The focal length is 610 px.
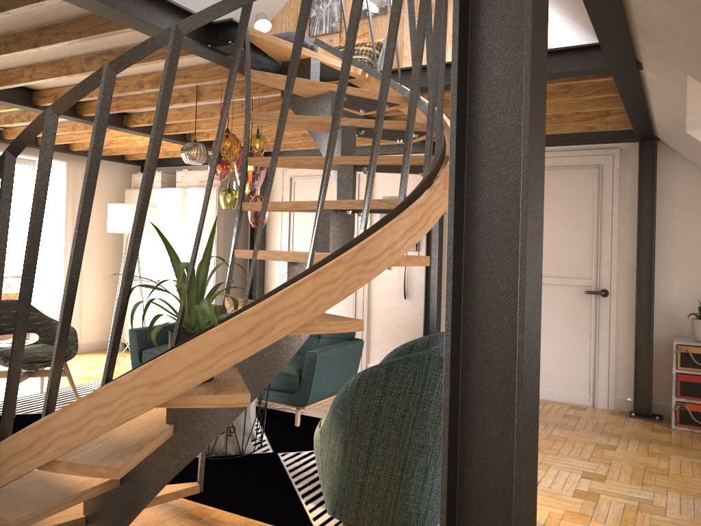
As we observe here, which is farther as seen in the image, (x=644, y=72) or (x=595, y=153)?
(x=595, y=153)

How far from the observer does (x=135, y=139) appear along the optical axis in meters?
6.46

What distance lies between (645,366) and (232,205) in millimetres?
3706

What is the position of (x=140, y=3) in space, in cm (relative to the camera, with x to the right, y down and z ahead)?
(-96, -107, 277)

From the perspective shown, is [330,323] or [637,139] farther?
[637,139]

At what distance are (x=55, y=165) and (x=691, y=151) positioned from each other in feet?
20.9

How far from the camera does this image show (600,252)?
5.40 m

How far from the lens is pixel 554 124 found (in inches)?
203

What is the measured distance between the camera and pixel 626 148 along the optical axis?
535cm

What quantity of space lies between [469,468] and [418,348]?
7.88 ft

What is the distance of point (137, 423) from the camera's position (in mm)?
2358

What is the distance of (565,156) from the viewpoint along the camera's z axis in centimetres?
558

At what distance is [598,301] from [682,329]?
689 millimetres

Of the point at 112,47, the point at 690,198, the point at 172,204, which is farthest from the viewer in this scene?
the point at 172,204

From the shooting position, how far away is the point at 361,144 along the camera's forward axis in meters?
6.04

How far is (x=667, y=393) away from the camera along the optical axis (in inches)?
203

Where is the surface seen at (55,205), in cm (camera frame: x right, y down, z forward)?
(-336, -37, 691)

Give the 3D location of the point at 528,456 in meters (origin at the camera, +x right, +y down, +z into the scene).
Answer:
(0.30, 0.37, 1.03)

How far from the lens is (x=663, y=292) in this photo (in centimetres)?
519

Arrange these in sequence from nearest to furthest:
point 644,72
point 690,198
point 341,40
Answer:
point 644,72
point 690,198
point 341,40

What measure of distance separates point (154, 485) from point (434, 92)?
1962 mm

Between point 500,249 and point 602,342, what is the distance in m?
4.82

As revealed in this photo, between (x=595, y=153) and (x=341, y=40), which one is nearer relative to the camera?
(x=595, y=153)
